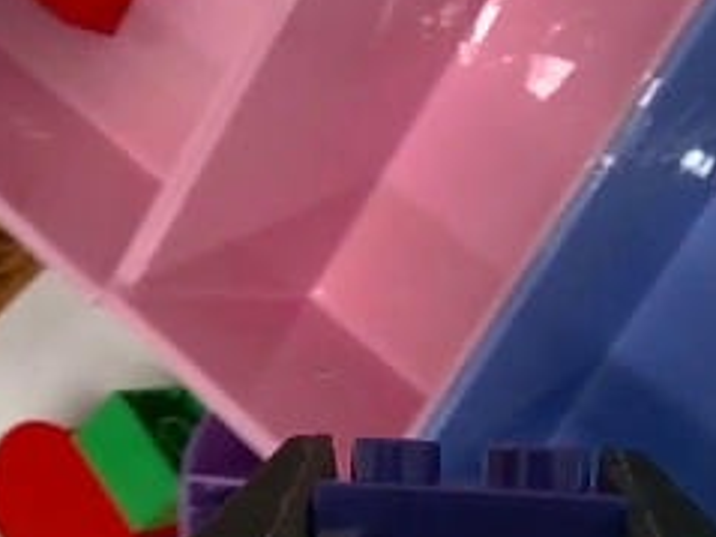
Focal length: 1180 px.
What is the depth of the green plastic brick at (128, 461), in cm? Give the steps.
True size ≈ 3.0 cm
Edges: (117, 503), (147, 391)
Size in the image = √((147 − 117)² + (503 − 391)²) = 116 px
Depth = focal length × true size ÷ size in the image = 1180 × 3.0 ÷ 116 = 30.5 cm
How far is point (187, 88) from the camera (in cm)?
32.5
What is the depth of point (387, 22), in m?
0.262
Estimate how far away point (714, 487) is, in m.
0.263
